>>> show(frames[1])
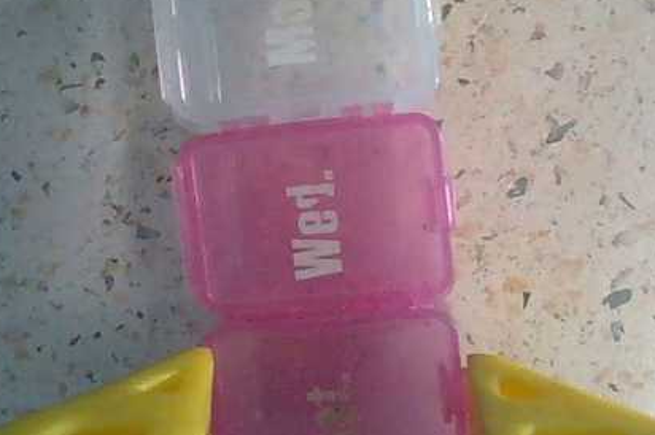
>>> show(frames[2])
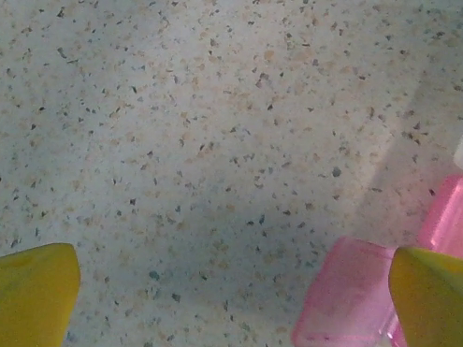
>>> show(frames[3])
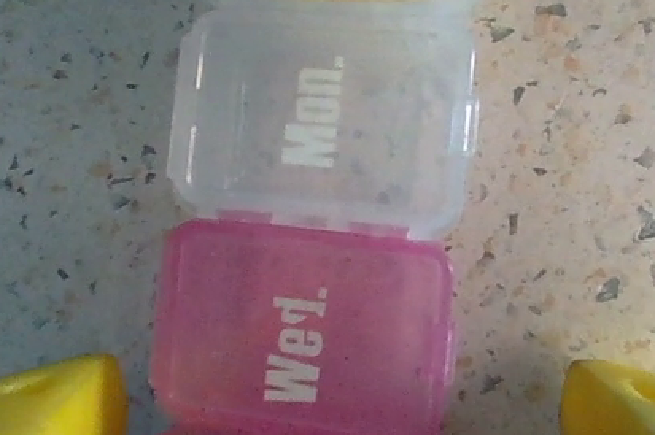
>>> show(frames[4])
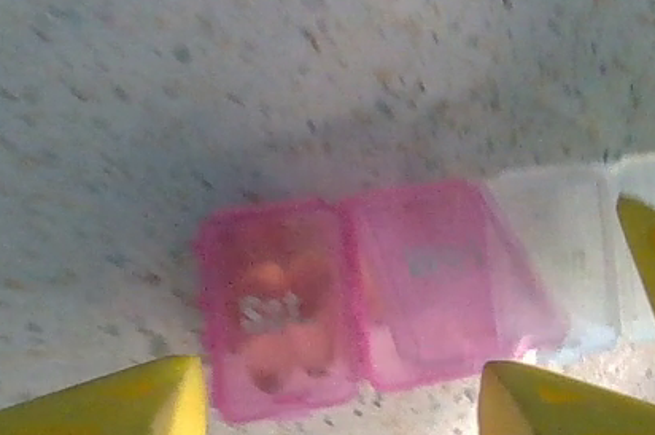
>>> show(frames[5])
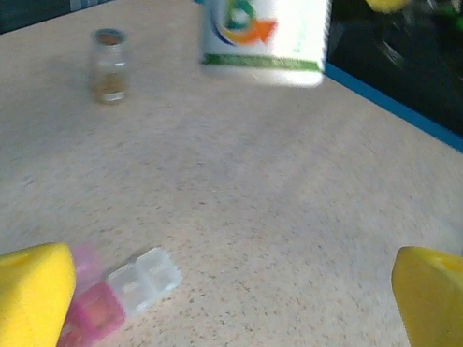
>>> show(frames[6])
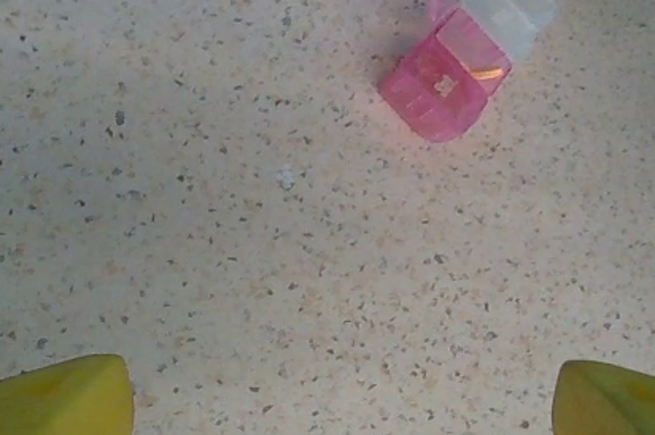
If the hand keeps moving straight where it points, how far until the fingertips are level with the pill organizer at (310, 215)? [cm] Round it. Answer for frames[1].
1 cm
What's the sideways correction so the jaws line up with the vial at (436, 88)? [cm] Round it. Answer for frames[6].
right by 4 cm
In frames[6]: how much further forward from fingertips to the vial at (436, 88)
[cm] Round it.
18 cm
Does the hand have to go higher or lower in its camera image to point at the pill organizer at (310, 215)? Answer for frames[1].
up
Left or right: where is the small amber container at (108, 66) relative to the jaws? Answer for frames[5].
left
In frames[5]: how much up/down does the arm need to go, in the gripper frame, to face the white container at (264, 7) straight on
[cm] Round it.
up by 5 cm
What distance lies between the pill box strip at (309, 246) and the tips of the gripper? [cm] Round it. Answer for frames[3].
3 cm
